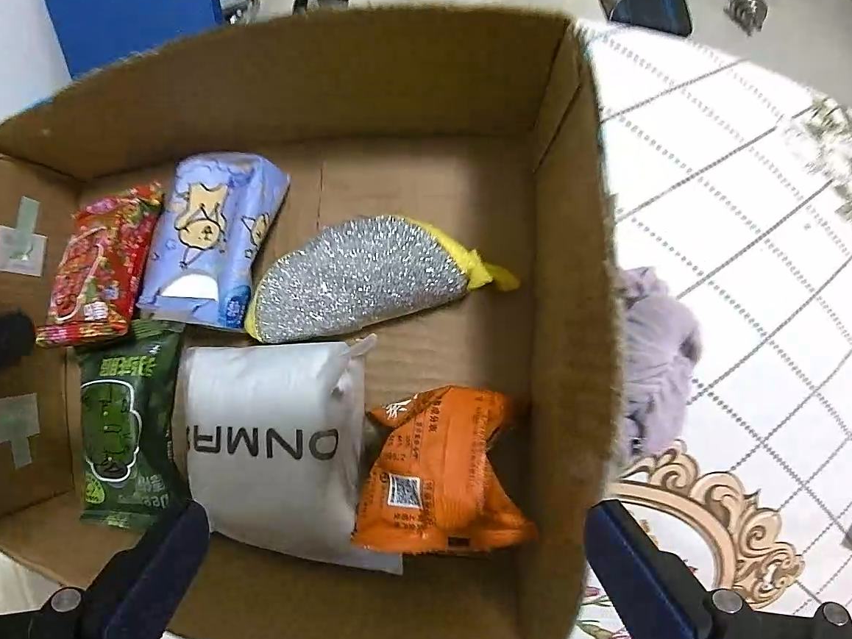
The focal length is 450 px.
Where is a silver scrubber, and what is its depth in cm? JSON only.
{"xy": [362, 286], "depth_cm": 20.7}
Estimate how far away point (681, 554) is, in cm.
23.3
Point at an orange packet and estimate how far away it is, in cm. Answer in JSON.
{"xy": [439, 470], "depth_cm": 18.1}
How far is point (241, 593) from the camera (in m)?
0.189
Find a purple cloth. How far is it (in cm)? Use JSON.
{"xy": [656, 345], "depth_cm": 20.2}
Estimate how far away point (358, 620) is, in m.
0.177
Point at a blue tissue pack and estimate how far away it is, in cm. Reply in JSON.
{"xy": [211, 234], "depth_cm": 22.3}
